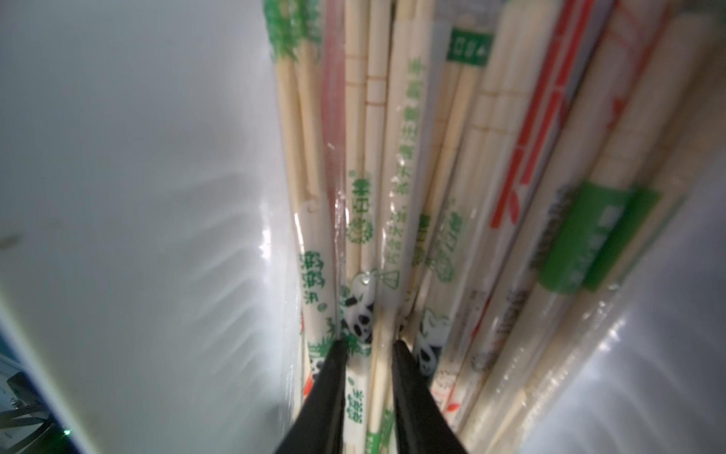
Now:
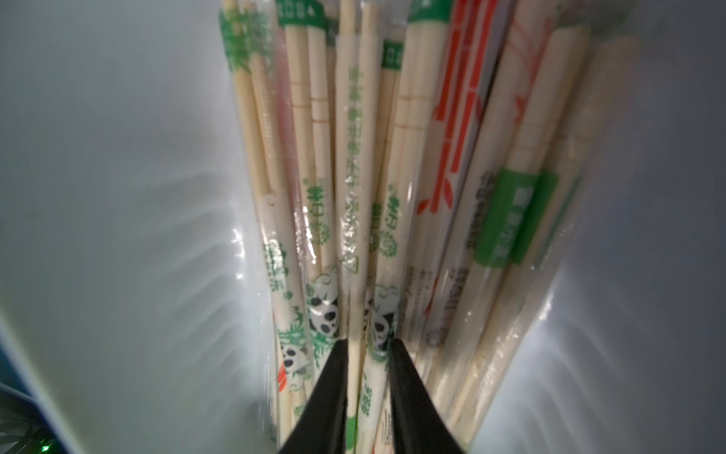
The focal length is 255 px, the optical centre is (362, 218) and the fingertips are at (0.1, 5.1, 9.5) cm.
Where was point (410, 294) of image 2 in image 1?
[457, 316]
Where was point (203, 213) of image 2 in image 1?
[229, 216]
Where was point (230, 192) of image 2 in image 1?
[261, 193]
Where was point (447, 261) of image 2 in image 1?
[503, 282]
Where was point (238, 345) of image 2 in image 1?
[260, 350]
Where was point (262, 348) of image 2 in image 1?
[287, 356]
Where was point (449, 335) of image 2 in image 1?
[499, 361]
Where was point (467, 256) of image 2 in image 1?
[529, 277]
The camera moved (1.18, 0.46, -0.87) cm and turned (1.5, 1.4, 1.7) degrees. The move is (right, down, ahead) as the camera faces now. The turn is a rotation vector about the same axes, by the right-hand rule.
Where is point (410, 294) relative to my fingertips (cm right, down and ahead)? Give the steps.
In image 1: (457, 316)
Lens distortion: small
Corrected for the turn = (457, 316) rotated by (-1.5, -1.4, -1.7) degrees = (454, 320)
Parallax in x = 454 - 410 = 44 px
Pixels from centre = 454 - 362 = 92 px
Depth = (focal length × move right - pixels from centre × move ahead) / parallax = (255 × 1.18 - 92 × (-0.87)) / 44 = (300.9 - (-80.04)) / 44 = 380.94 / 44 = 8.7 cm
Right of the camera ≈ 1.6 cm
Down from the camera ≈ 2.4 cm
From the fingertips = (right, down, depth) - fingertips = (1.6, 2.4, 8.7) - (0.1, 5.1, 9.5) = (1.5, -2.7, -0.8) cm
Would the fingertips close on that exact spot? no
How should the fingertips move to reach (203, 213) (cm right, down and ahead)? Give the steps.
In image 1: (229, 216)
Lens distortion: small
Corrected for the turn = (229, 216) rotated by (-1.5, -1.4, -1.7) degrees = (221, 227)
Parallax in x = 221 - 203 = 18 px
Pixels from centre = 221 - 362 = -141 px
Depth = (focal length × move right - pixels from centre × move ahead) / parallax = (255 × 1.18 - (-141) × (-0.87)) / 18 = (300.9 - 122.67) / 18 = 178.23 / 18 = 9.9 cm
Right of the camera = (x - centre x) × depth / focal length = (203 - 362) × 9.9 / 255 = -6.2 cm
Down from the camera = (y - centre y) × depth / focal length = (213 - 218) × 9.9 / 255 = -0.2 cm
From the fingertips = (right, down, depth) - fingertips = (-6.2, -0.2, 9.9) - (0.1, 5.1, 9.5) = (-6.3, -5.3, 0.4) cm
Would the fingertips close on that exact spot? no
